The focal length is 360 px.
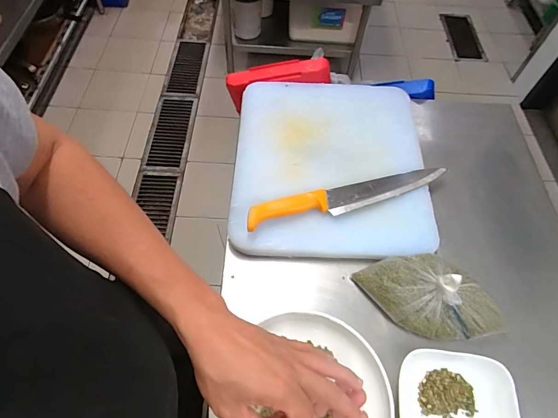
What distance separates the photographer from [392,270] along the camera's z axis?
0.54 m

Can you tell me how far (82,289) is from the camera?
0.880ft

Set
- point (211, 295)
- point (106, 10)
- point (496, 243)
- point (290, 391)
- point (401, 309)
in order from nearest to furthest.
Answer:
point (290, 391), point (211, 295), point (401, 309), point (496, 243), point (106, 10)

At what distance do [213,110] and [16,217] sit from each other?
5.834ft

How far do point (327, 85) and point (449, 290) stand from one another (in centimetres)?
47.5

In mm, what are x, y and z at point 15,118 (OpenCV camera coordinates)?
(-209, -72, 288)

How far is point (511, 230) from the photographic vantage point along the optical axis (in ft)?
2.06

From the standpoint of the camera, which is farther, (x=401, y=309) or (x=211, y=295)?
(x=401, y=309)

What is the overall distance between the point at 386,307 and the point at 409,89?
501mm

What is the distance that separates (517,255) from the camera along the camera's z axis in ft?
2.00

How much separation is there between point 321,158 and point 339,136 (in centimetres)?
6.7

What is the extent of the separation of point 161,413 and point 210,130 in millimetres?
1651

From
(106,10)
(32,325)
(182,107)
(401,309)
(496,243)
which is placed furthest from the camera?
(106,10)

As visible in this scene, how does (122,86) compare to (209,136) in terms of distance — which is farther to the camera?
(122,86)

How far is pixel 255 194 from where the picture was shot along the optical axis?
0.62 metres

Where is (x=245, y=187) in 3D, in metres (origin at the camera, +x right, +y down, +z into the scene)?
(-0.058, -0.037, 0.627)

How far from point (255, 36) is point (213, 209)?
0.98 meters

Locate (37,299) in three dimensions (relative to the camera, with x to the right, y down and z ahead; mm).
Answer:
(-145, 54, 217)

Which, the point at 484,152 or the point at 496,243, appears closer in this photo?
the point at 496,243

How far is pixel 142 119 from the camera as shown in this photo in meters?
1.91

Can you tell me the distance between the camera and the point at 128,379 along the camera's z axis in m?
0.29

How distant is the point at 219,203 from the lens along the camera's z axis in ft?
5.26

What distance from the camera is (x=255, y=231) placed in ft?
1.89
